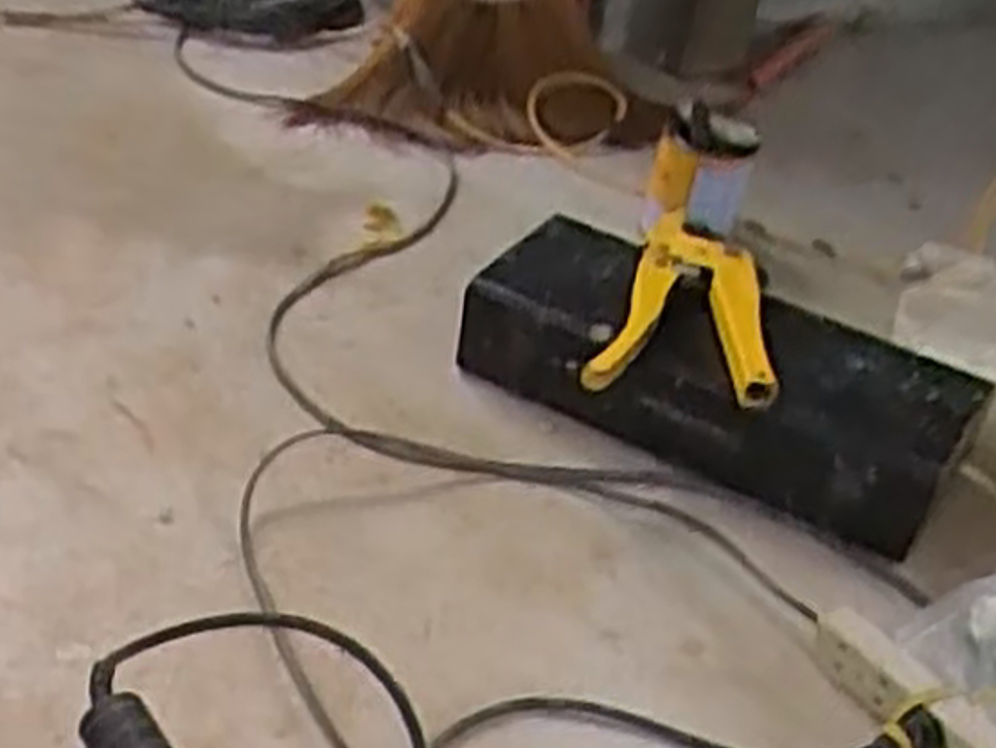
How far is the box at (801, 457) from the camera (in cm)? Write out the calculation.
Edges: (474, 277), (948, 474)
Real span ~ 38.3 cm
Span in pixels = sqrt((948 - 474)**2 + (474 - 277)**2) = 513 px
Focal length ~ 1380 px
Depth = focal length * real span / span in pixels = 1380 * 38.3 / 513 = 103.0 cm
